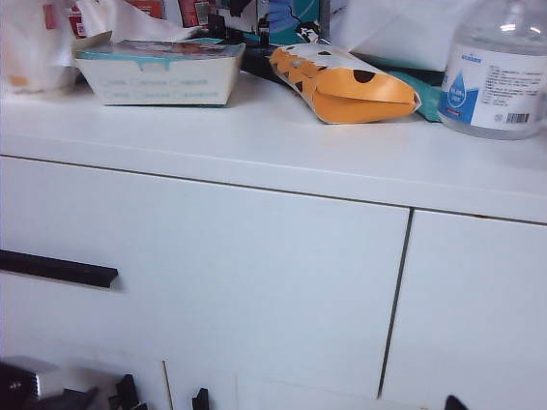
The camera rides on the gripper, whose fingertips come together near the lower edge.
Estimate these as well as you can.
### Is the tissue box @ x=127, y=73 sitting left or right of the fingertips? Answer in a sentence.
The side of the gripper that the tissue box @ x=127, y=73 is on is the left.

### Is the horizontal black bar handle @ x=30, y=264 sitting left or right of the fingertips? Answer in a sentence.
The side of the gripper that the horizontal black bar handle @ x=30, y=264 is on is the left.

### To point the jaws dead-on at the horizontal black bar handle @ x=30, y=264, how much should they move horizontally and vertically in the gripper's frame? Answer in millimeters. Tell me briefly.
You'd move 228 mm to the left and 132 mm down.

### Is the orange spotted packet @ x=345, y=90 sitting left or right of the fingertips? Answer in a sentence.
The side of the gripper that the orange spotted packet @ x=345, y=90 is on is the right.

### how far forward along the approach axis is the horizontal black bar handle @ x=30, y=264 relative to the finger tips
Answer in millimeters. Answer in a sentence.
In the gripper's forward direction, the gap from the tips to the horizontal black bar handle @ x=30, y=264 measures 226 mm.

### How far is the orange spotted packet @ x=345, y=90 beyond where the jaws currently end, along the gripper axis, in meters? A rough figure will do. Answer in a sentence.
The fingertips would draw level with the orange spotted packet @ x=345, y=90 after a forward move of 0.30 m.

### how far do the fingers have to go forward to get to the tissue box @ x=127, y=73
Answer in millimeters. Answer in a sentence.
The axial distance from the jaws to the tissue box @ x=127, y=73 is 310 mm.

